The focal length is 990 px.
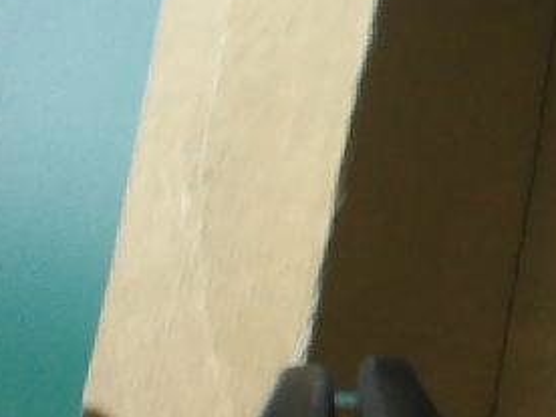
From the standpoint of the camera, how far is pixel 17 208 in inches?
22.35

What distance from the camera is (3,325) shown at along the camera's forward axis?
21.95 inches

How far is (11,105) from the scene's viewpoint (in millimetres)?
589

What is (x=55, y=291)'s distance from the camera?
0.534 m

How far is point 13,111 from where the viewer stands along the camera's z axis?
1.923ft

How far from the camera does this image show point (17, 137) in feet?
1.900

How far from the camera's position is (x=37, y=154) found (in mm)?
564

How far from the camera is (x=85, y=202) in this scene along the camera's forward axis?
1.740 ft
